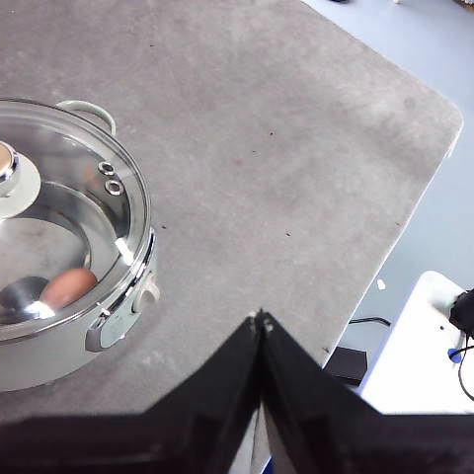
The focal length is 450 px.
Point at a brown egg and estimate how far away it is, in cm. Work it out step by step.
Pixel: (73, 281)
Endpoints: (44, 303), (90, 271)
Size in pixels = √((90 - 44)² + (303 - 271)²) = 56 px
Real size ≈ 5.1 cm
Depth = focal length · real size / size in pixels = 450 · 5.1 / 56 = 41.0 cm
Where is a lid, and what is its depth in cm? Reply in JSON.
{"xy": [42, 211], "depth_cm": 47.5}
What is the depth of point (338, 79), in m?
0.834
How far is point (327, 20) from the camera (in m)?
0.931
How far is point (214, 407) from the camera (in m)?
0.080
